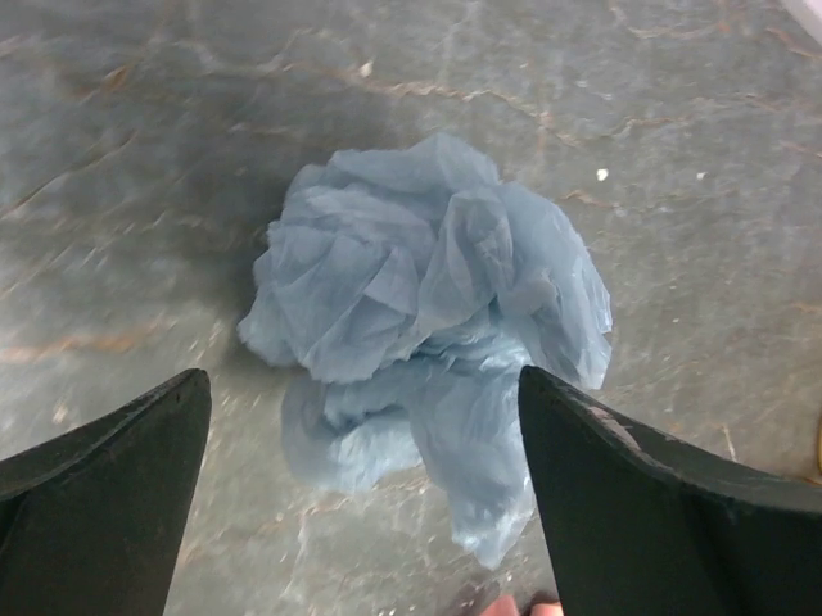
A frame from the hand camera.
the blue bag located at (419,295) depth (millimetres): 163
